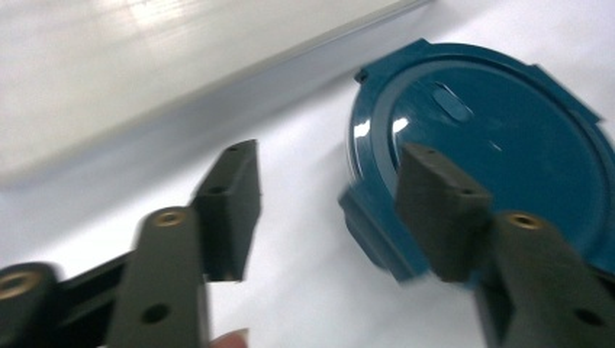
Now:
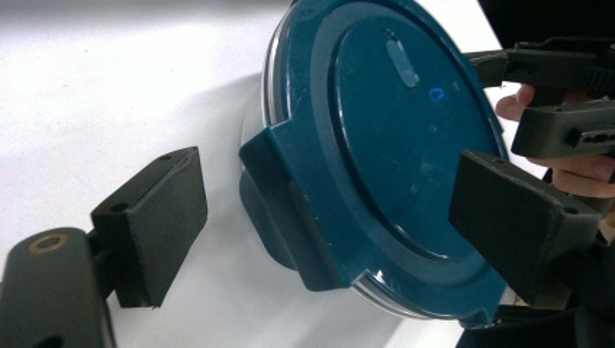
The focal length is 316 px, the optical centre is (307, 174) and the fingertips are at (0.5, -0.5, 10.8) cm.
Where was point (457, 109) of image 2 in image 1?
[526, 122]
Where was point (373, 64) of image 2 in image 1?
[423, 115]
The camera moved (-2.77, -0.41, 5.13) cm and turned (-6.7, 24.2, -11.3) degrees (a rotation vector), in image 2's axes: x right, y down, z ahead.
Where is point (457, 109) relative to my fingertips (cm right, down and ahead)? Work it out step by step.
Match in image 1: (526, 122)
Lens distortion: small
Corrected for the turn = (526, 122) rotated by (6.7, -24.2, 11.3) degrees = (376, 121)
Parallax in x = 376 - 457 = -81 px
Pixels from centre = 376 - 307 = 69 px
Depth = (focal length * move right - pixels from centre * move ahead) / parallax = (316 * (-2.77) - 69 * 5.13) / (-81) = (-875.32 - 353.97) / (-81) = -1229.29 / (-81) = 15.2 cm
Right of the camera = (x - centre x) * depth / focal length = (457 - 307) * 15.2 / 316 = 7.2 cm
Down from the camera = (y - centre y) * depth / focal length = (109 - 174) * 15.2 / 316 = -3.1 cm
Offset = (right, down, depth) - fingertips = (7.2, -3.1, 15.2) - (0.5, -0.5, 10.8) = (6.7, -2.6, 4.4) cm
Between the fingers? no
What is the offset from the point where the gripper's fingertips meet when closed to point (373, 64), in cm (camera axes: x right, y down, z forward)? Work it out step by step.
Match in image 1: (423, 115)
Lens distortion: small
Corrected for the turn = (423, 115) rotated by (6.7, -24.2, 11.3) degrees = (299, 91)
Parallax in x = 299 - 373 = -74 px
Pixels from centre = 299 - 307 = -8 px
Depth = (focal length * move right - pixels from centre * move ahead) / parallax = (316 * (-2.77) - (-8) * 5.13) / (-74) = (-875.32 - (-41.04)) / (-74) = -834.28 / (-74) = 11.3 cm
Right of the camera = (x - centre x) * depth / focal length = (373 - 307) * 11.3 / 316 = 2.4 cm
Down from the camera = (y - centre y) * depth / focal length = (64 - 174) * 11.3 / 316 = -3.9 cm
Offset = (right, down, depth) - fingertips = (2.4, -3.9, 11.3) - (0.5, -0.5, 10.8) = (1.9, -3.4, 0.5) cm
Between the fingers? no
